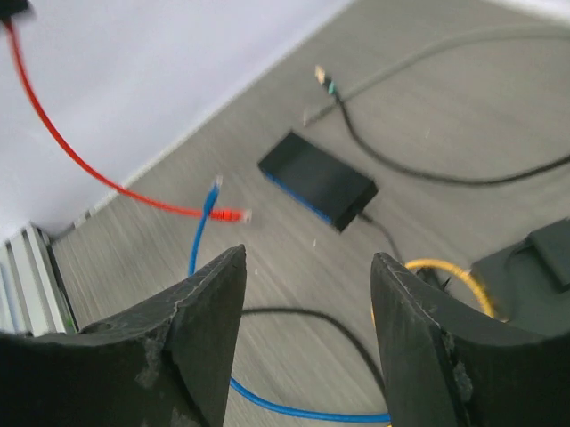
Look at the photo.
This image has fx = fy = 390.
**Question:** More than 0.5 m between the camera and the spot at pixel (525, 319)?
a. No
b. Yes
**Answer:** a

